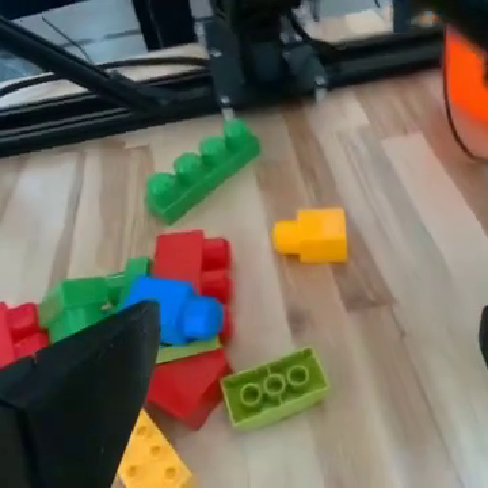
wrist view, how much up or down to line the jaws with the small green plastic building brick at pixel (273, 391)? (Unit: centimetres) Reply in plain English.
Answer:
I'd say 13.2 cm down.
Is the yellow brick at pixel (152, 468) less than 10 cm from the gripper's fingertips? Answer yes or no.
Answer:
No.
Would lining up on the small green plastic building brick at pixel (273, 391) mean heading right? Answer yes or no.
Answer:
No.
What's the along-axis gap between the gripper tips and the small green plastic building brick at pixel (273, 391)? (Unit: centimetres) Reply in plain English.
Answer:
Close to 13.7 cm.
